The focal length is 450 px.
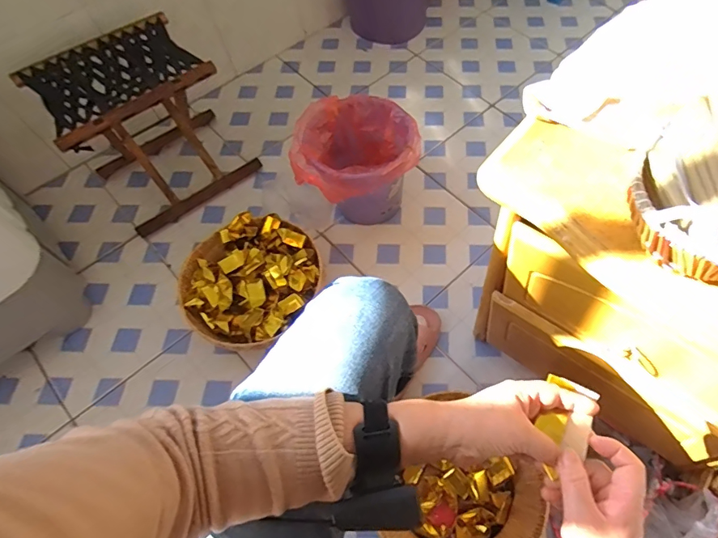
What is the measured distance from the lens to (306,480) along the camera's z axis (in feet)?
1.191

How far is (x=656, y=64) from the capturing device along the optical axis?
17.19 inches

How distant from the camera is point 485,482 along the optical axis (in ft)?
2.464

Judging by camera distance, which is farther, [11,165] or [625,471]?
[11,165]

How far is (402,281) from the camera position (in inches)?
39.93

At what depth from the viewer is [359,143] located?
1.054 m

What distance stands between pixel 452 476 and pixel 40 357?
0.886 metres

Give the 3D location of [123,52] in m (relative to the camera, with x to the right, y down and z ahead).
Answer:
(-0.494, -0.463, 1.057)

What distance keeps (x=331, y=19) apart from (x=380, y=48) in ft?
0.662

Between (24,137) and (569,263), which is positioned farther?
(24,137)

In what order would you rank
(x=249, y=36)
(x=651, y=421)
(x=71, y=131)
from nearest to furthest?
1. (x=651, y=421)
2. (x=71, y=131)
3. (x=249, y=36)

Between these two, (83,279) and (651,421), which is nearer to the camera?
(651,421)

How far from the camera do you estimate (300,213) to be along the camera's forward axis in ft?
3.589

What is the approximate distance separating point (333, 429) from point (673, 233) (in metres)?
0.321

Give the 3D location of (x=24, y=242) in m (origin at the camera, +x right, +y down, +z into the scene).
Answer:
(-0.584, -0.047, 0.902)

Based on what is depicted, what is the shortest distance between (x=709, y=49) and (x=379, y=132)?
0.673 m

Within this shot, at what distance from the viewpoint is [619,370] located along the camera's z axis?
579 mm

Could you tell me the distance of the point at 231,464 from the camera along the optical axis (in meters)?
0.351

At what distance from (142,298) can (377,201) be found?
1.884 feet

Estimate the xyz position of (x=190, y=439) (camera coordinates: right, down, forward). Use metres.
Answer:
(-0.119, 0.125, 0.352)

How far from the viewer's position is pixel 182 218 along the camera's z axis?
1.182 m

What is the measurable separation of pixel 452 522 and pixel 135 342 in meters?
0.746

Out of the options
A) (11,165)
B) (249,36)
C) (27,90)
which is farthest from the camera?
(249,36)
